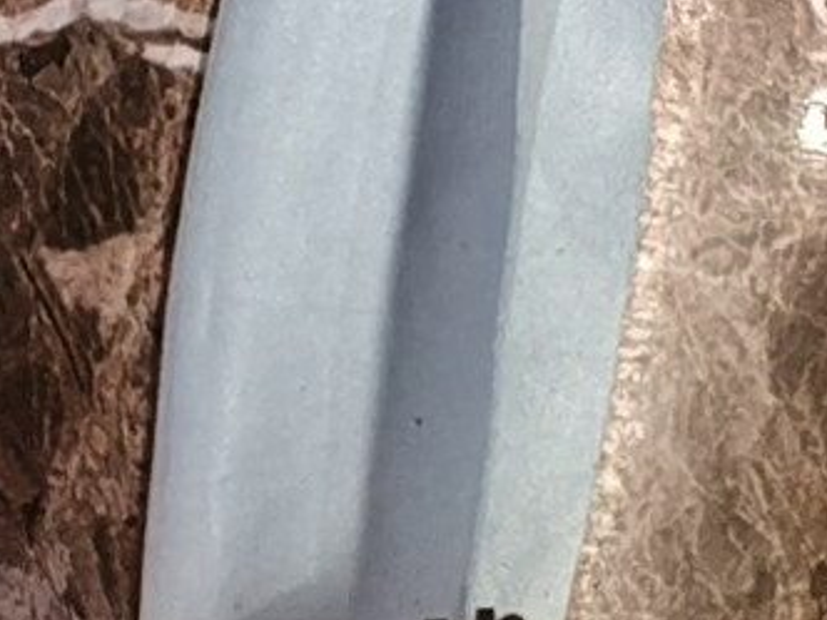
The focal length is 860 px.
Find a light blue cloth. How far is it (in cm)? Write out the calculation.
Position in the image: (412, 205)
Endpoints: (189, 184), (633, 258)
Size in the image = sqrt((633 - 189)**2 + (258 - 184)**2) = 450 px
True size ~ 6.3 cm
Distance from the camera = focal length * true size / size in the image = 860 * 6.3 / 450 = 12.0 cm
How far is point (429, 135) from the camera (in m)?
0.115
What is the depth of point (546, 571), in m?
0.115
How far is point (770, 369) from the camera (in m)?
0.122
